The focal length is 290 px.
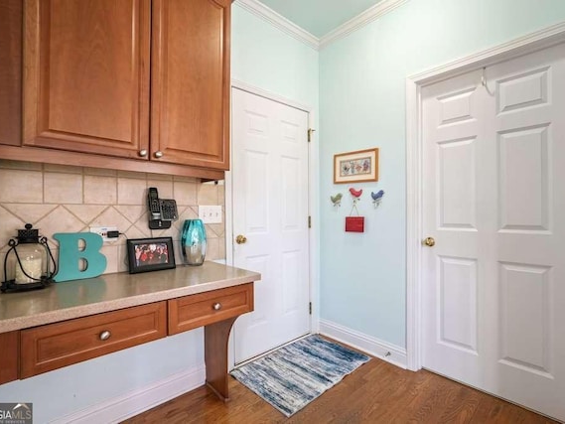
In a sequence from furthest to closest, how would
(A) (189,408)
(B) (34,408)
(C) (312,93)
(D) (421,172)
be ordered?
(C) (312,93), (D) (421,172), (A) (189,408), (B) (34,408)

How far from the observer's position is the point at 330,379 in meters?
1.91

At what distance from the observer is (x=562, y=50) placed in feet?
4.96

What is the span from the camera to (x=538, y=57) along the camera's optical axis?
1585mm

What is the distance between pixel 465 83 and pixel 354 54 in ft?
3.02

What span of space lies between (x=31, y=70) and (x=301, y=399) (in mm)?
2077

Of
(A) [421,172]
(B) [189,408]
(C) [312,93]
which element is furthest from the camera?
(C) [312,93]

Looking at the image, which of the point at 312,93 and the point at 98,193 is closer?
the point at 98,193

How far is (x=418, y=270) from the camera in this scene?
2.03 metres

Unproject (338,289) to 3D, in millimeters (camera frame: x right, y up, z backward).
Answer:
(489, -679, -2520)

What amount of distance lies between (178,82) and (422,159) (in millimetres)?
1651

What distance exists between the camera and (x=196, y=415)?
5.26 feet

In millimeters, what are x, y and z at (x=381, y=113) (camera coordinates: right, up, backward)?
(765, 756, -2203)

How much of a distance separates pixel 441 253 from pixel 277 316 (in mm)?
1325

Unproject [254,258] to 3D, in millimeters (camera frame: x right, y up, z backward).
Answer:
(-212, -357, -2209)

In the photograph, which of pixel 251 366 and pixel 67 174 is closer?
pixel 67 174

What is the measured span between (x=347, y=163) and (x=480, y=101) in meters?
0.98

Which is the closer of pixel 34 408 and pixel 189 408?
pixel 34 408

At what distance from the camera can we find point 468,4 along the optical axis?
5.81 feet

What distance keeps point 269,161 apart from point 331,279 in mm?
1179

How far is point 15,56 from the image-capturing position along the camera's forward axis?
1121mm

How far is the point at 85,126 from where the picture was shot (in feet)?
4.14

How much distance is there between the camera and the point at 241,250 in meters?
2.12
